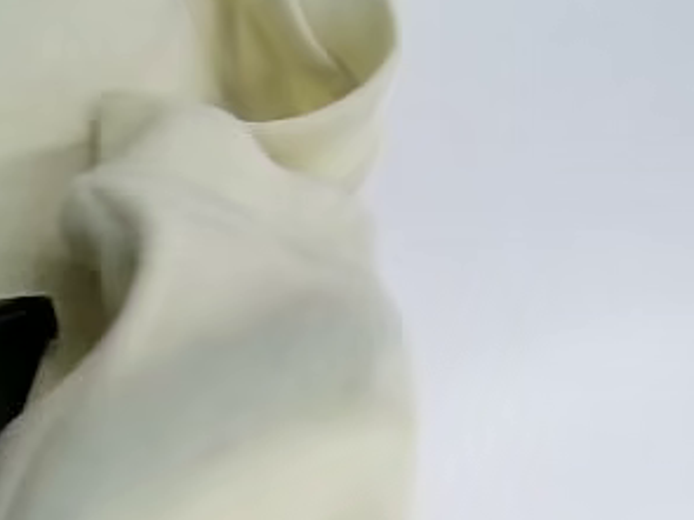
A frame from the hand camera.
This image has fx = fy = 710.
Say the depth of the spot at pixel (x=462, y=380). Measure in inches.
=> 7.3 in
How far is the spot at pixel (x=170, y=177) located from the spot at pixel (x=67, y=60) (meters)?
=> 0.037 m
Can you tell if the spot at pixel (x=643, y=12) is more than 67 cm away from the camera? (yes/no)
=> no
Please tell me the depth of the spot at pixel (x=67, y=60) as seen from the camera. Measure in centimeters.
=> 13.2 cm
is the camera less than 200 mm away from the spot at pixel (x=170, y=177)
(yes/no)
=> yes
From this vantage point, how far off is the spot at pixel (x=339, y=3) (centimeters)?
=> 16.4 cm
